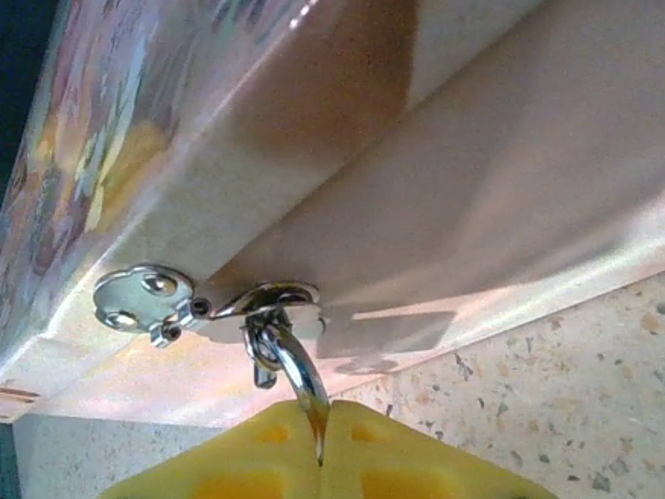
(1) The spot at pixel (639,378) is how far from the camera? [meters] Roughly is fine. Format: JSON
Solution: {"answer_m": 0.10}
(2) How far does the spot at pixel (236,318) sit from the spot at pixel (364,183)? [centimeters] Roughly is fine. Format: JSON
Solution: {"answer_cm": 4}
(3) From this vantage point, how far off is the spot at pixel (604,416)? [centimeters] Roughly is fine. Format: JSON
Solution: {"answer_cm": 11}
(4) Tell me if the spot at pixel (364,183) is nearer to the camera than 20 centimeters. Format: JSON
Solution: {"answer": true}
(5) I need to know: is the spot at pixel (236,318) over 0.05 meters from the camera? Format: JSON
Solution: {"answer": true}
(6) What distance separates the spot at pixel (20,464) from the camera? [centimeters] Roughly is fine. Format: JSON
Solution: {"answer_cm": 48}
